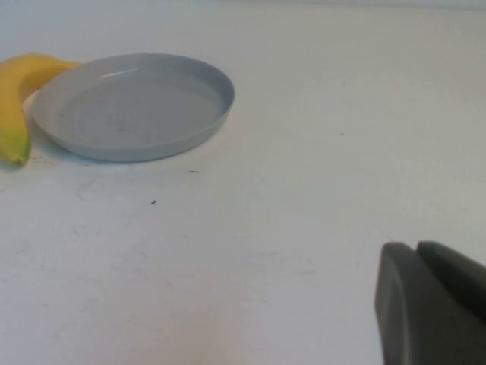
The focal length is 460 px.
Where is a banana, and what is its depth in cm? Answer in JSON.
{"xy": [19, 99], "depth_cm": 40.5}
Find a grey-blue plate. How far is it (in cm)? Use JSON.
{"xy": [133, 106], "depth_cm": 45.0}
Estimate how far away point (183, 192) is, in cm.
35.8
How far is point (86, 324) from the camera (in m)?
0.263
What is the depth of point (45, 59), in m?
0.472
